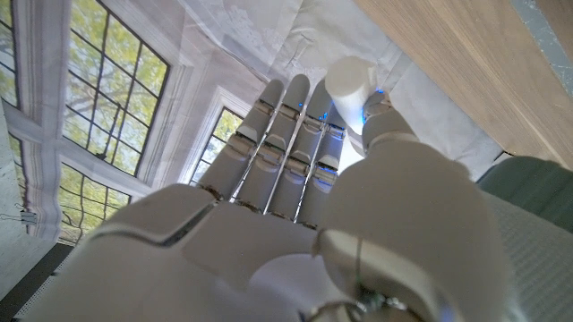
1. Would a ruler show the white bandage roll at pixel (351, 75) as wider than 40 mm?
No
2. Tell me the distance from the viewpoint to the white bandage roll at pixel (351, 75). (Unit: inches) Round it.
That's 4 in.
